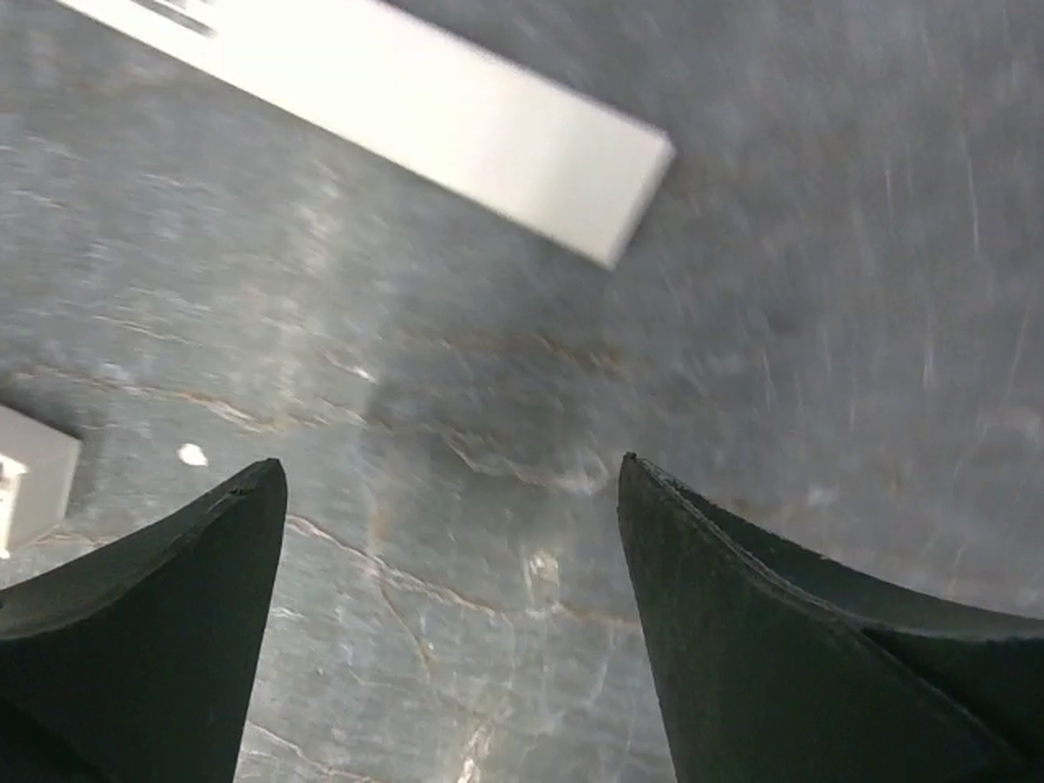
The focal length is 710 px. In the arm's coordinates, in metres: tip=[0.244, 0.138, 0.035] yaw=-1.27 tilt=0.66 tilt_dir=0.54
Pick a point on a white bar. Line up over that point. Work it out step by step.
White bar: at (477, 123)
Where the gripper would land: (470, 437)
Error right in the image ~ 0.003 m
Error up in the image ~ 0.072 m
Image right, in the arm's axes = (cos(yaw), sin(yaw)) = (cos(-1.27), sin(-1.27)) = (0.296, -0.955)
Image up, in the arm's axes = (-sin(yaw), cos(yaw)) = (0.955, 0.296)
Move = error right * image right + error up * image up = 0.003 * (0.296, -0.955) + 0.072 * (0.955, 0.296) = (0.070, 0.018) m
Goal = tip + move = (0.244, 0.138) + (0.070, 0.018) = (0.314, 0.156) m
Length of the move = sqrt(0.070**2 + 0.018**2) = 0.072 m
Lined up before the move (within 0.02 m)? 0.072 >= 0.02, so no
